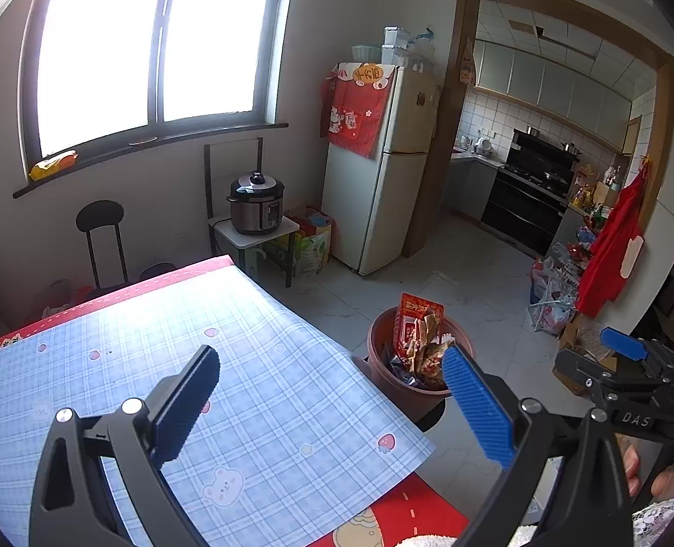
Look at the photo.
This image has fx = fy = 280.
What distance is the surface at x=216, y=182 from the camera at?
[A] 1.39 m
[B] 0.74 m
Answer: A
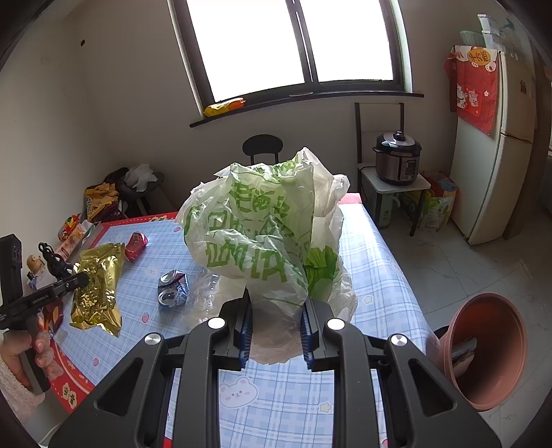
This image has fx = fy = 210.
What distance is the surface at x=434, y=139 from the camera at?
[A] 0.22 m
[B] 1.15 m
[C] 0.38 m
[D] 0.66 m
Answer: B
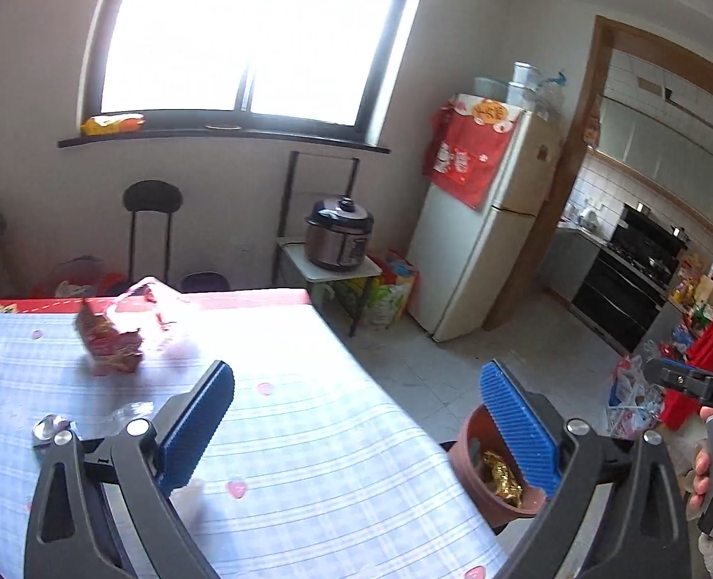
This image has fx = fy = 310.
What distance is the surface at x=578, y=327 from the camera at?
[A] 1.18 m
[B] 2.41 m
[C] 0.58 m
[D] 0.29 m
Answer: B
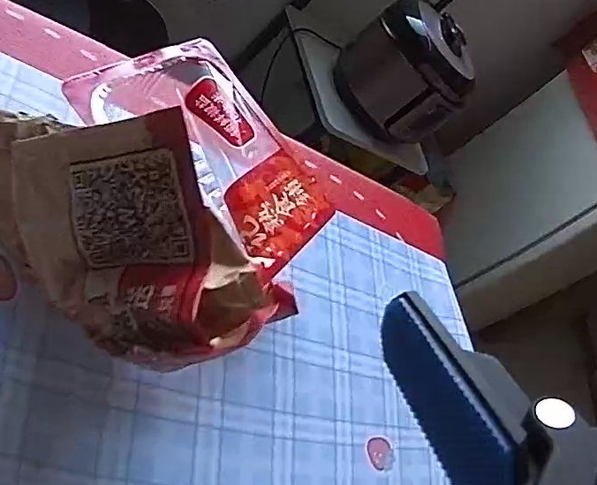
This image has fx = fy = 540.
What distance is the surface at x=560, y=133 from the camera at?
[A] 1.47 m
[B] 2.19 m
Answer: A
